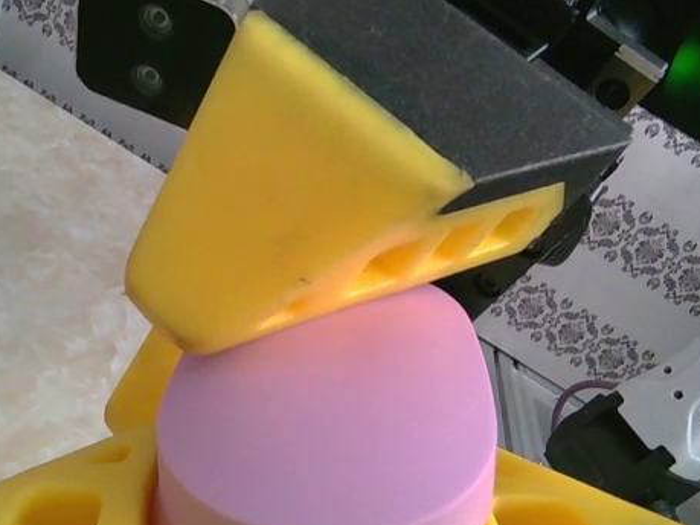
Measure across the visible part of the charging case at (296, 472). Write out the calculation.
Actual size ≈ 3.9 cm
Opposite edges: (161, 511), (494, 416)
Apparent size = sqrt((494 - 161)^2 + (511 - 416)^2) = 346 px
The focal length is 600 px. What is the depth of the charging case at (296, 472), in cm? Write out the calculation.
Depth = focal length * actual size / apparent size = 600 * 3.9 / 346 = 6.8 cm
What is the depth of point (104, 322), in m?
0.45
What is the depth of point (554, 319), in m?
0.73
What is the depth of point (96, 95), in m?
0.76
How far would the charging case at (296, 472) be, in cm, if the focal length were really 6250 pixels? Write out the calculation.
Depth = focal length * actual size / apparent size = 6250 * 3.9 / 346 = 70.4 cm
